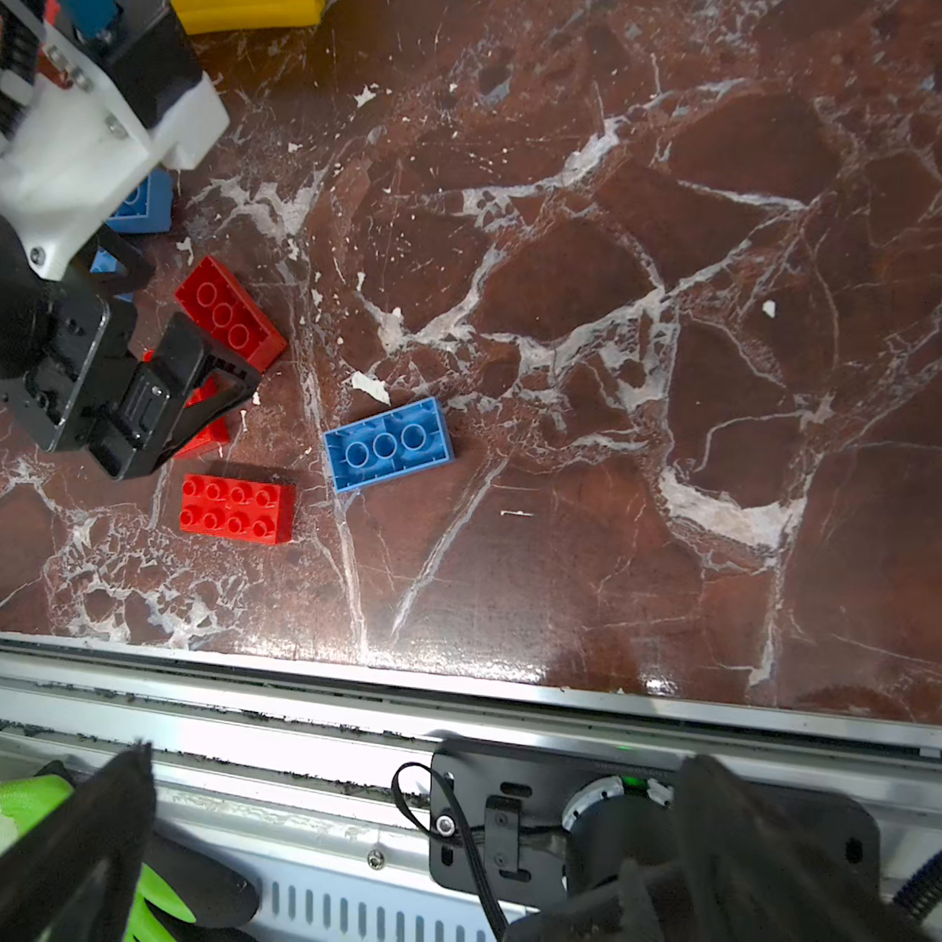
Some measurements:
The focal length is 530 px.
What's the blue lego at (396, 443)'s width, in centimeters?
Around 3.3 cm, I'd say.

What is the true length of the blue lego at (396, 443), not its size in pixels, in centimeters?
I'd put the blue lego at (396, 443) at 6.6 cm.

